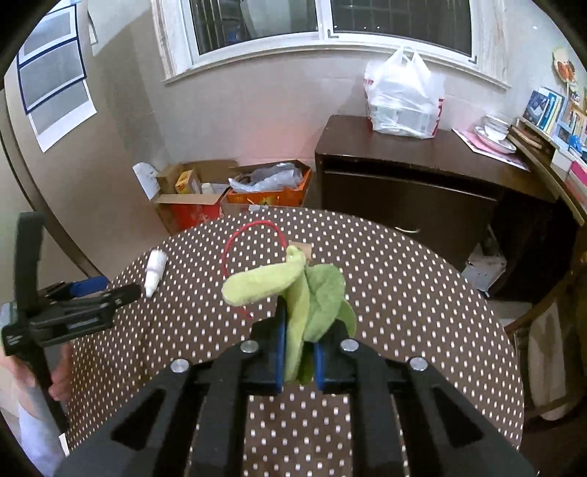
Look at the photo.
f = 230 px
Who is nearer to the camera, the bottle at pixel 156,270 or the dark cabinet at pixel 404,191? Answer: The bottle
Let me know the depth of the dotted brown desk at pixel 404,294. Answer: Around 0.207 meters
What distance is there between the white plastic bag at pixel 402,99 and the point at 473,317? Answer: Around 0.662 meters
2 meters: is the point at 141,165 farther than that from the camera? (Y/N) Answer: N
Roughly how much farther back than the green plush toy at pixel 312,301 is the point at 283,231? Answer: Around 0.190 meters
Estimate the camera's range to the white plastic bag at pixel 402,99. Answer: Around 0.537 meters
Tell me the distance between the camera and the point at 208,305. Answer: Around 0.221 meters
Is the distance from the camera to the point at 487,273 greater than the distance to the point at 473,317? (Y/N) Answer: Y
